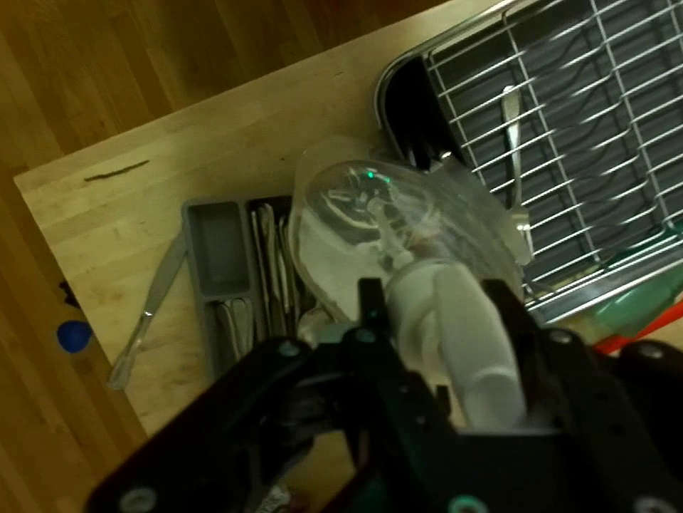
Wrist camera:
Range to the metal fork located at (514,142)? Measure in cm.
58.5 cm
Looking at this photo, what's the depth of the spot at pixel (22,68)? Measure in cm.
144.6 cm
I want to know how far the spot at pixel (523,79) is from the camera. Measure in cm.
57.0 cm
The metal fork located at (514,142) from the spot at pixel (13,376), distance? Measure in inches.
68.7 in
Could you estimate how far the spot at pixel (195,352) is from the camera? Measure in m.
0.689 m
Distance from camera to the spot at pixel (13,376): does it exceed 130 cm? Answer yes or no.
yes
